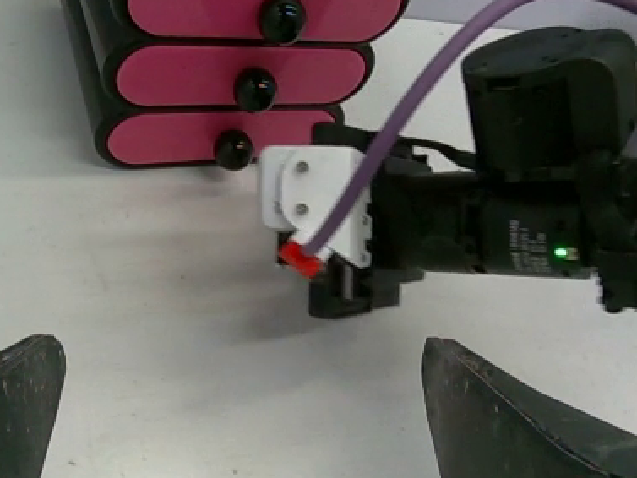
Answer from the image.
What is the distance between the spot at (x=53, y=151) and the spot at (x=215, y=369), measured point to point, in m?
Answer:
0.203
What's the depth to the spot at (x=168, y=232), in m?
Answer:
0.470
Compute the depth of the spot at (x=119, y=110) in camera coordinates. (Unit: m)
Answer:
0.436
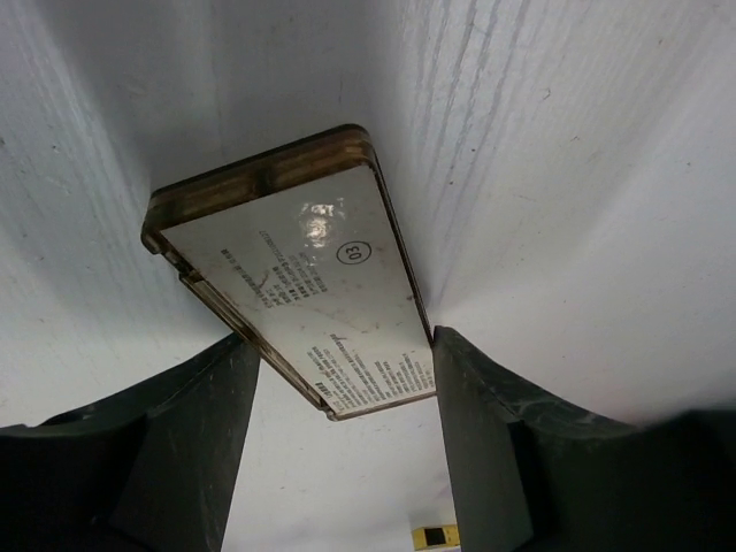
What is the distance between the spot at (x=633, y=421) and the spot at (x=434, y=136), measured point to point, in m?
Answer:
0.309
What's the depth to the spot at (x=173, y=478), in m?
Answer:
0.080
Compute the depth of the spot at (x=163, y=40) in camera coordinates. (Unit: m)
Answer:
0.073
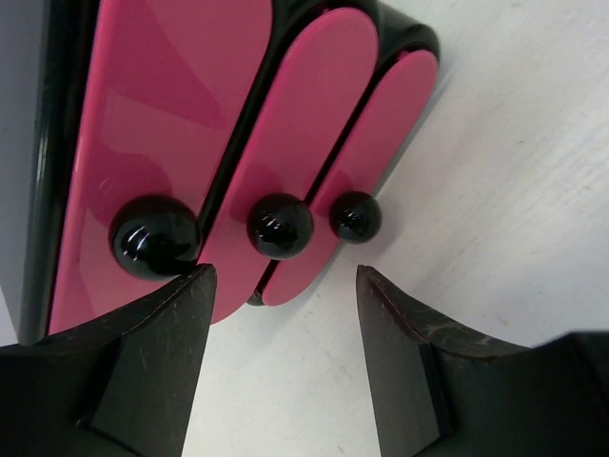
What is the distance between the spot at (x=204, y=180) and the spot at (x=375, y=149), measured point to point, in m?
Answer:
0.098
What's the depth to the spot at (x=168, y=284), in m?
Answer:
0.119
Compute the depth of the spot at (x=492, y=72) in camera coordinates. (Unit: m)
Answer:
0.188
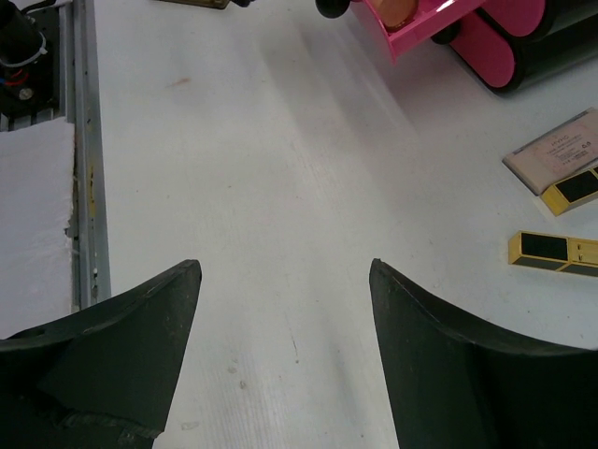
What is the distance between the spot at (x=285, y=358) and the spot at (x=255, y=406), measured point to point, in m?
Answer:
0.043
What's the depth to the spot at (x=467, y=93), in m?
Answer:
0.387
Compute the depth of the spot at (x=192, y=112) in camera coordinates. (Unit: m)
Answer:
0.426
